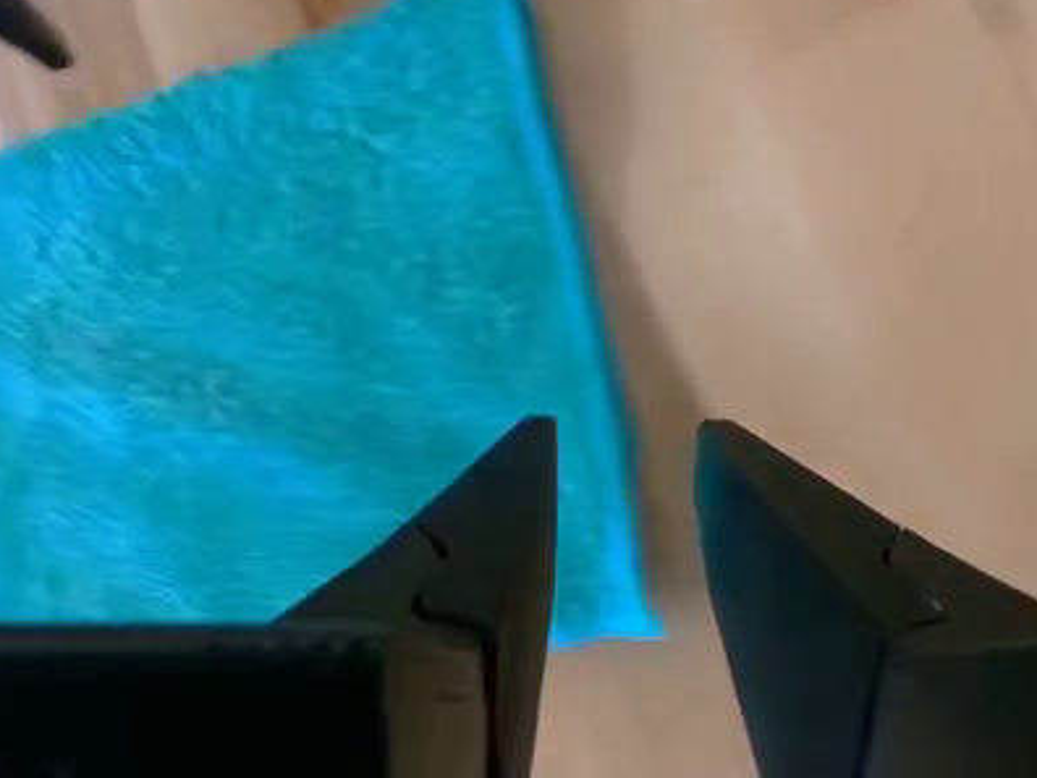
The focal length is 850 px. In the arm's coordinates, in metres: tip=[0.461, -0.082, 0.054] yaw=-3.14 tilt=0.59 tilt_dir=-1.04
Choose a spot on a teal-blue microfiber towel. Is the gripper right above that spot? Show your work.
Teal-blue microfiber towel: at (119, 368)
Going straight down, the gripper lands at: (716, 453)
Offset right in the image ≈ -0.148 m
Offset up in the image ≈ 0.021 m
Image right, in the arm's axes = (cos(yaw), sin(yaw)) = (cos(-3.14), sin(-3.14)) = (-1.000, -0.002)
Image up, in the arm's axes = (-sin(yaw), cos(yaw)) = (0.002, -1.000)
Move = offset right × image right + offset up × image up = -0.148 × (-1.000, -0.002) + 0.021 × (0.002, -1.000) = (0.148, -0.021) m
Target = tip + move = (0.461, -0.082) + (0.148, -0.021) = (0.609, -0.103) m
Length of the move = √(0.148² + (-0.021)²) = 0.149 m
Lined up (within 0.02 m)? 0.149 ≥ 0.02, so no
